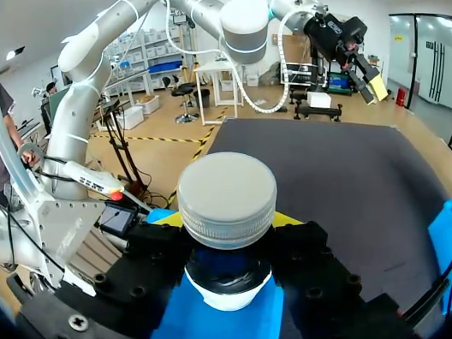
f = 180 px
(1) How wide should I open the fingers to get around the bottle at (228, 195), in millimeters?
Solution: About 42 mm across.
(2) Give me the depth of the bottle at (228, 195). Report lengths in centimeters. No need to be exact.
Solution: Looks like 7 cm.
